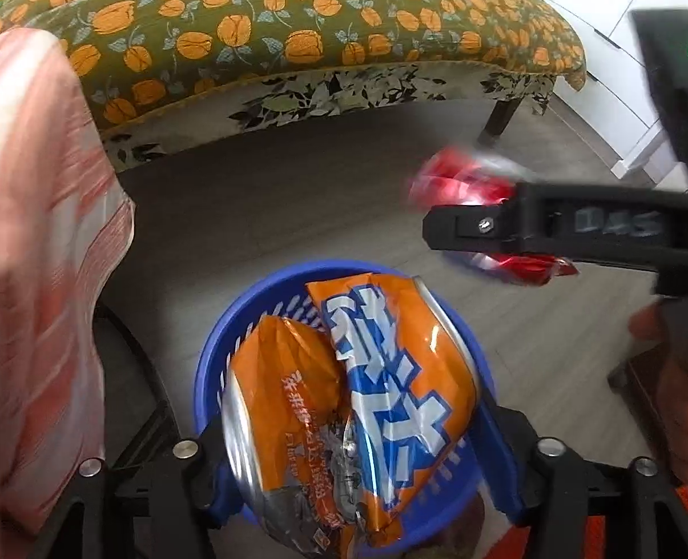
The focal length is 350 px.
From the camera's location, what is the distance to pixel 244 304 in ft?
0.923

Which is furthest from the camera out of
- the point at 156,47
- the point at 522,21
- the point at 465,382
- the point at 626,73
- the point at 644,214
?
the point at 626,73

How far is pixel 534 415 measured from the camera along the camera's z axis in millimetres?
542

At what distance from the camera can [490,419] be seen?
0.083 m

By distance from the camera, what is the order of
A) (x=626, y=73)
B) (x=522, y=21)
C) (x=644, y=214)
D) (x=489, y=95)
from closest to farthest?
(x=644, y=214), (x=522, y=21), (x=489, y=95), (x=626, y=73)

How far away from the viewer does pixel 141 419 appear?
420 mm

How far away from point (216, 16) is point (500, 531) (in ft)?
2.749

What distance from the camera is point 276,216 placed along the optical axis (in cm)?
65.0

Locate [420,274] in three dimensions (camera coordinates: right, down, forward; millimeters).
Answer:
(143, -10, 648)

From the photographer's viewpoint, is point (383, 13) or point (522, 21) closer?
point (383, 13)

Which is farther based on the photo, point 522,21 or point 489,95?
point 489,95

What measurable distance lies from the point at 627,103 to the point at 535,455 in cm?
169.8

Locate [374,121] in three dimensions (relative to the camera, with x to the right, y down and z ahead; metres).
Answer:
(0.077, -0.430, 0.880)

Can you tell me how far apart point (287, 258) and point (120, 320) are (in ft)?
1.008

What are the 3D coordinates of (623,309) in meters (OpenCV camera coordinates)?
(0.772, 0.074, 0.741)

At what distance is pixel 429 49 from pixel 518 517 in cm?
55.7

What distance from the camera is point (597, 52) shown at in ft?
3.222

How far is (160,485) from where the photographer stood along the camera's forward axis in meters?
0.060

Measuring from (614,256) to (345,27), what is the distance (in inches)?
17.26

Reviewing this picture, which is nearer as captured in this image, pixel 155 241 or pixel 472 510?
pixel 472 510

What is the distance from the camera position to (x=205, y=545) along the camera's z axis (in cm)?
4.8

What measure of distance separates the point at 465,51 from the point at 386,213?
14.23 inches

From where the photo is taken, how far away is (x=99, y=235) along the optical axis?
0.287 m
